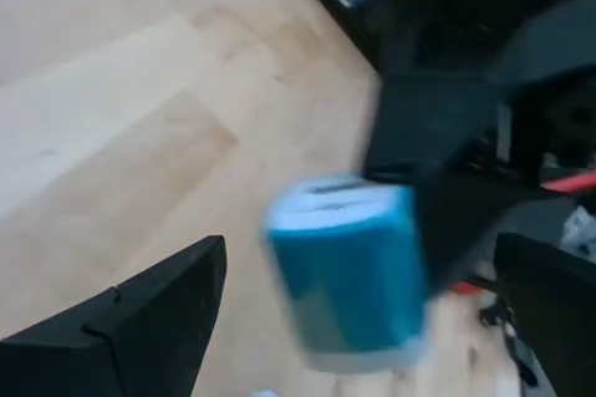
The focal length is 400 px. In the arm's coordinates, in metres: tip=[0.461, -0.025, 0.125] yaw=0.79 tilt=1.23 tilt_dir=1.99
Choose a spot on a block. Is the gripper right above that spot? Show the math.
Block: pixel (349, 265)
Going straight down, the gripper lands at: (141, 353)
Gap right in the picture ≈ -0.022 m, ignoring height (the point only appears right of the landing spot because of the viewpoint)
Gap up in the picture ≈ -0.020 m, ignoring height (the point only appears above the landing spot because of the viewpoint)
Picture right, in the arm's axes = (cos(yaw), sin(yaw)) = (cos(0.79), sin(0.79)) = (0.704, 0.710)
Picture up, in the arm's axes = (-sin(yaw), cos(yaw)) = (-0.710, 0.704)
Move = gap right × picture right + gap up × picture up = -0.022 × (0.704, 0.710) + (-0.020) × (-0.710, 0.704) = (-0.001, -0.030) m
Goal = tip + move = (0.461, -0.025) + (-0.001, -0.030) = (0.460, -0.055) m
Length of the move = √((-0.001)² + (-0.030)²) = 0.030 m
Lined up (within 0.02 m)? 0.030 ≥ 0.02, so no
